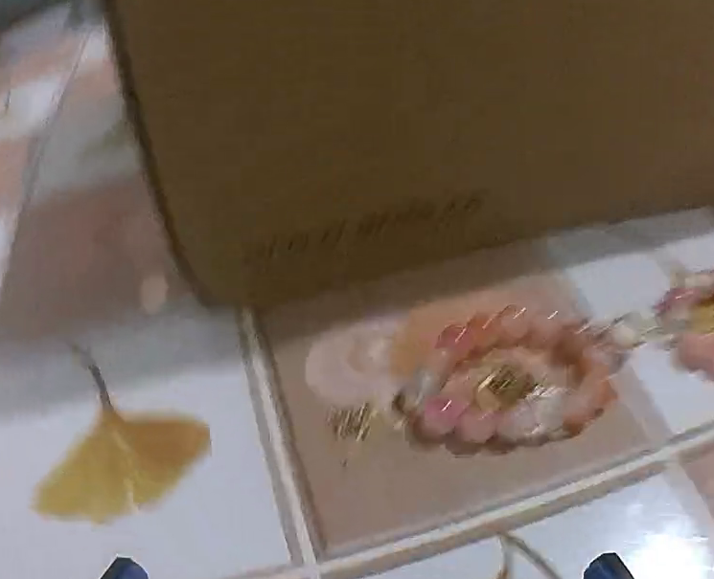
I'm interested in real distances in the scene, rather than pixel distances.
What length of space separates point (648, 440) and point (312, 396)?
104 millimetres

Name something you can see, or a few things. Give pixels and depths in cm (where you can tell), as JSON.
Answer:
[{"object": "tight ring", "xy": [503, 388]}, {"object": "brown cardboard box", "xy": [489, 77], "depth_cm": 16.0}]

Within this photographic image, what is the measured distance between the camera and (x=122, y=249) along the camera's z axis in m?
0.237

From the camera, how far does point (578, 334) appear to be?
0.622 ft

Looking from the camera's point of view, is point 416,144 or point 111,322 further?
point 111,322

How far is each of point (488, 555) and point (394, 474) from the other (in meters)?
0.035

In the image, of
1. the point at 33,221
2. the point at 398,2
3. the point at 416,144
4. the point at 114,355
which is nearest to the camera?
the point at 398,2

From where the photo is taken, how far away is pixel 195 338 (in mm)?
196

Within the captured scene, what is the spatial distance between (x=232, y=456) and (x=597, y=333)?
0.126 m

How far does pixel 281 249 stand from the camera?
18.4cm

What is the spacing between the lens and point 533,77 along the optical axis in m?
0.163

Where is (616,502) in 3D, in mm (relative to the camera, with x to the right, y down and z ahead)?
(72, 56, 143)

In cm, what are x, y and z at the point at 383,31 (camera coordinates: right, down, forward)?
(0.6, -6.7, 14.2)

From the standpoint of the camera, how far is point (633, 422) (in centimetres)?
16.3

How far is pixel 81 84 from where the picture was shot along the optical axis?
1.291 feet

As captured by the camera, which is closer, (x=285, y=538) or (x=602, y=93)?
(x=285, y=538)

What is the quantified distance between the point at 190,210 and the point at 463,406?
0.098 metres

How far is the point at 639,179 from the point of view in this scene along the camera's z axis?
0.209m
